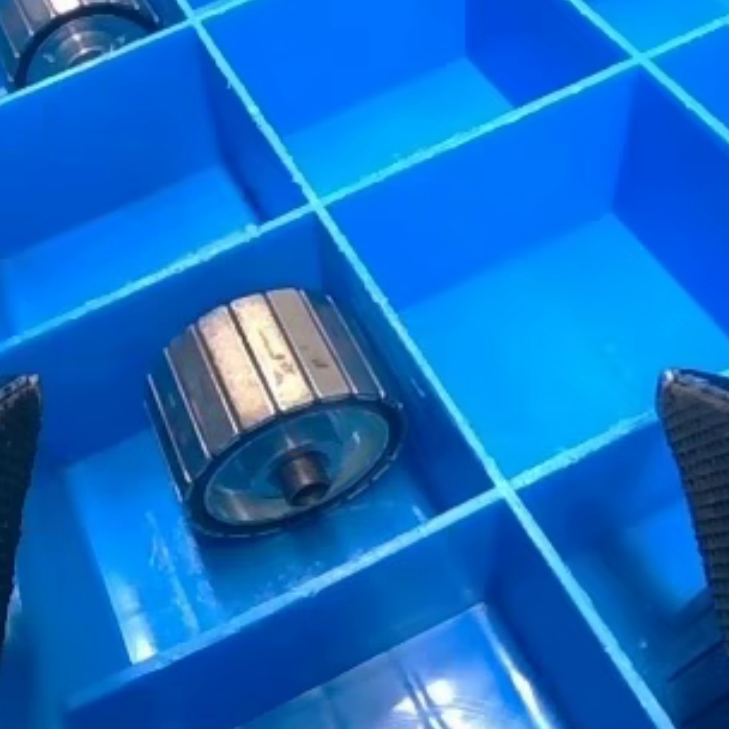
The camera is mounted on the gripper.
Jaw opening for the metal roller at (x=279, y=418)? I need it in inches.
1.3 in.

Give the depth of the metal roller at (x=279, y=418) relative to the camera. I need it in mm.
124 mm.

